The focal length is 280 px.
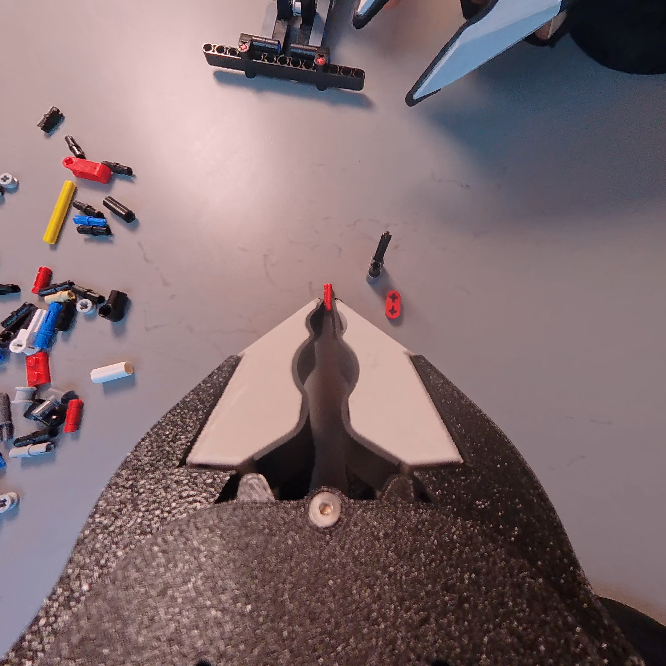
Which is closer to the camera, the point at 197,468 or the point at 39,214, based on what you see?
the point at 197,468

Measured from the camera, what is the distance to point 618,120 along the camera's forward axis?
0.605ft

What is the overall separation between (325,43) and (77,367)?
0.842 feet

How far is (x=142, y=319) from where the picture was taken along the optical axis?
15.1 cm

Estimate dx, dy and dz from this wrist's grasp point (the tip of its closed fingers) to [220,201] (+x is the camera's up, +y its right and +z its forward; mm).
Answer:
(64, -67, 14)

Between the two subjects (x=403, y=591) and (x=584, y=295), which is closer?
(x=403, y=591)

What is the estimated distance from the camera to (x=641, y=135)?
182mm

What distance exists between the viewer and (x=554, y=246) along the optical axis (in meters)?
0.165

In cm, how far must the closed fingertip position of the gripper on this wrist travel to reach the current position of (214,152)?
12.4

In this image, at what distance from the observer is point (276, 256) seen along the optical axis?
0.160m

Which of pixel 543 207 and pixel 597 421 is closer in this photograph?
pixel 597 421

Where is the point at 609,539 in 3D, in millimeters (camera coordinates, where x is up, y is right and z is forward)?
(-98, 132, 133)

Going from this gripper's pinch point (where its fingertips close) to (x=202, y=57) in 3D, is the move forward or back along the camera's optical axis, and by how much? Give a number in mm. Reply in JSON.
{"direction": "forward", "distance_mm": 36}

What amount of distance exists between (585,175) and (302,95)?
0.616 ft

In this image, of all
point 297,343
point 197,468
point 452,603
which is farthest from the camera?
point 297,343

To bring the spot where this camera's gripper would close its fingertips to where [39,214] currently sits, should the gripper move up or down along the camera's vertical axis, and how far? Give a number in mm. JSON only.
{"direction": "up", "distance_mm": 54}

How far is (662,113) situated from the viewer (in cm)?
18.6

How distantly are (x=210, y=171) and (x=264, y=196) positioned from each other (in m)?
0.038

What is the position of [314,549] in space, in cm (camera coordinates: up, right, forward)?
(-3.6, -0.3, 4.7)

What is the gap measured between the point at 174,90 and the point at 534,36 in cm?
24.8

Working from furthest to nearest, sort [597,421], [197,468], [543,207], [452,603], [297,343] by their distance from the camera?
1. [543,207]
2. [597,421]
3. [297,343]
4. [197,468]
5. [452,603]

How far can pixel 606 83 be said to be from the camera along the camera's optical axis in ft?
0.625

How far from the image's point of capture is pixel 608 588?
128mm

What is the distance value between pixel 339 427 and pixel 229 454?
8.3 cm

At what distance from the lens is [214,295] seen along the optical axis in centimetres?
15.5

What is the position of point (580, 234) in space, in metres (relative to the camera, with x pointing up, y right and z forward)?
(0.059, 0.148, 0.167)

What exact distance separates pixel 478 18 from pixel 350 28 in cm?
12.5
